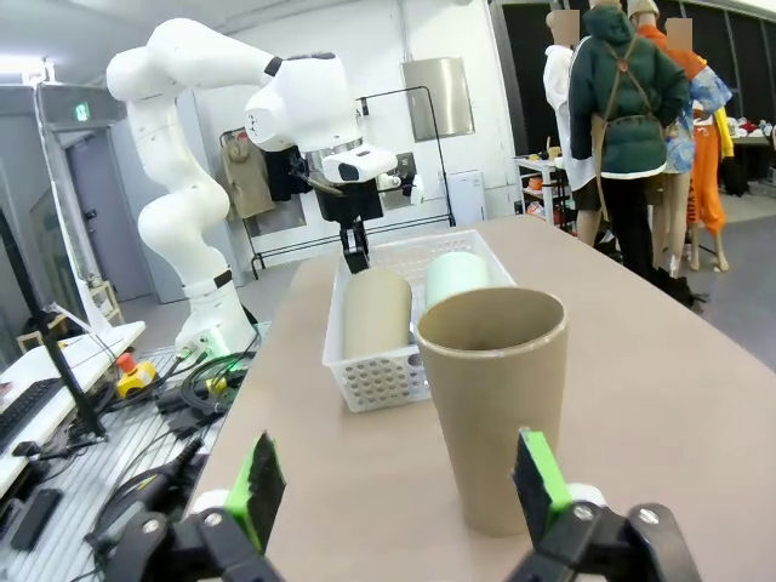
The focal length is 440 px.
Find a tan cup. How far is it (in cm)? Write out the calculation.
Position in the image: (475, 326)
Edges: (441, 426), (562, 394)
Size in the image = sqrt((562 - 441)**2 + (426 - 394)**2) = 125 px
True size ~ 7.1 cm
Depth = focal length * true size / size in the image = 440 * 7.1 / 125 = 25.0 cm
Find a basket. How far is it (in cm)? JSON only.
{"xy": [389, 378], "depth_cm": 42.4}
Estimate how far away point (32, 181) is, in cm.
239.2
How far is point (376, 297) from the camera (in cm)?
48.1
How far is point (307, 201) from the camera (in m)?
3.974
